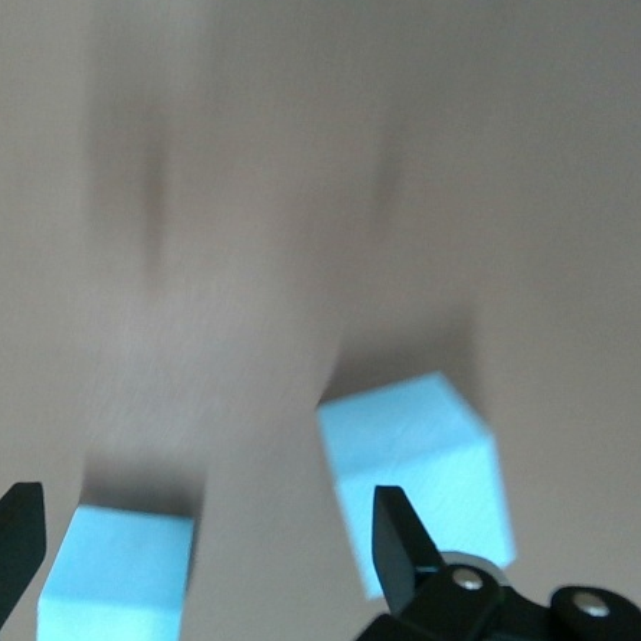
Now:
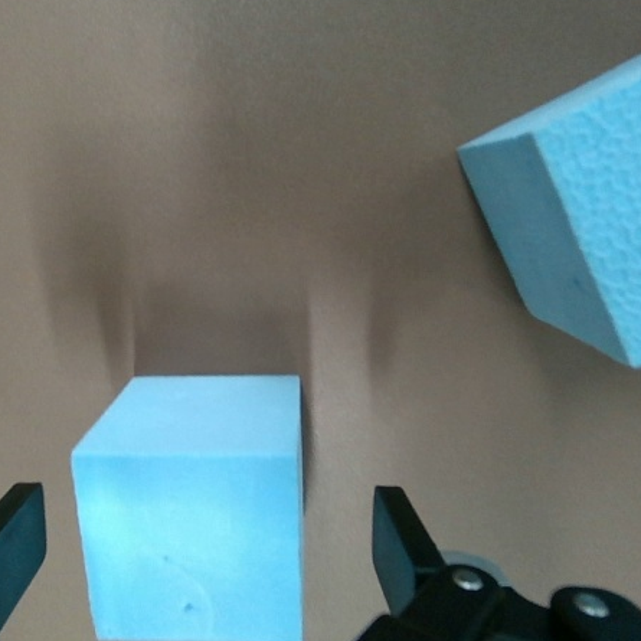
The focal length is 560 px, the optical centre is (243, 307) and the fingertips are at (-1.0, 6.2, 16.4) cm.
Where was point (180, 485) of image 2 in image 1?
[105, 623]
